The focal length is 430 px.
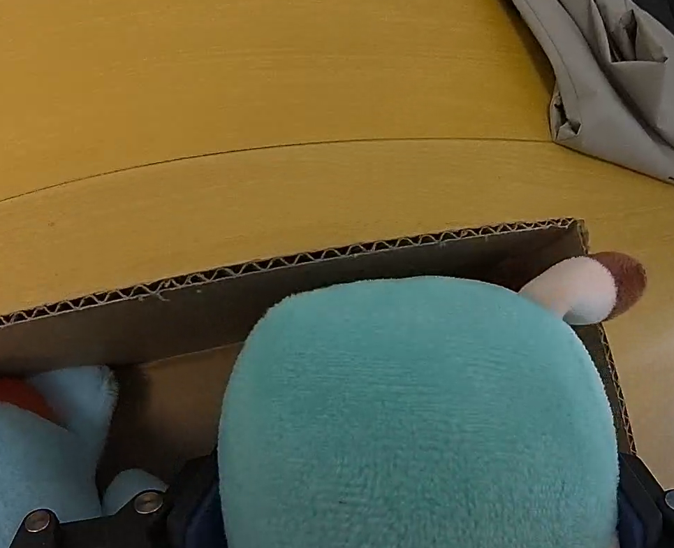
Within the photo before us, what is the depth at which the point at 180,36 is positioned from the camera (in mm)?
218

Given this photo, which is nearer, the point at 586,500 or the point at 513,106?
the point at 586,500

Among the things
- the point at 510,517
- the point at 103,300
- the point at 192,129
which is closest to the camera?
the point at 510,517

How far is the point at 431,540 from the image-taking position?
61 millimetres

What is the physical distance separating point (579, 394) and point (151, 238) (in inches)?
6.72

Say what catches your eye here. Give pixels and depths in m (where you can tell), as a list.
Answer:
- plush toy [418, 507]: 0.063 m
- open cardboard box [222, 279]

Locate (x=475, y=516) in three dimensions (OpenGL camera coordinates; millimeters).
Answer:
(22, -41, -61)

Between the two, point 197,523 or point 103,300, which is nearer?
point 197,523

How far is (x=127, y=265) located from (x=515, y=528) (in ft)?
0.56

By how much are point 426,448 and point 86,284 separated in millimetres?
157

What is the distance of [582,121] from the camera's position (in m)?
0.25

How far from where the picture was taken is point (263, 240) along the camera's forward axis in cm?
19.0

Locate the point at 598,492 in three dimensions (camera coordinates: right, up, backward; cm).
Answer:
(4.9, -4.2, -6.4)

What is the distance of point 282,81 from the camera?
0.737ft

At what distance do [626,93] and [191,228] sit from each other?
33.3 centimetres

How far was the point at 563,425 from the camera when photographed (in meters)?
0.07

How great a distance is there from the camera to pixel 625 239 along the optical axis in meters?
0.26

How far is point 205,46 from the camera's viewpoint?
220 mm
